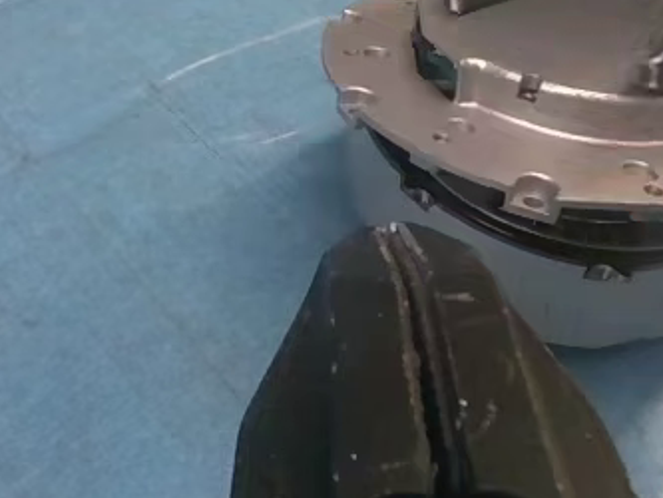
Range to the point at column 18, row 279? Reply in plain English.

Somewhere near 16.8 cm.

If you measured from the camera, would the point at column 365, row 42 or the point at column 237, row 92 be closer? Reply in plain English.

Going with the point at column 365, row 42.

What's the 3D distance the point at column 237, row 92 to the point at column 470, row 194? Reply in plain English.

9.8 cm

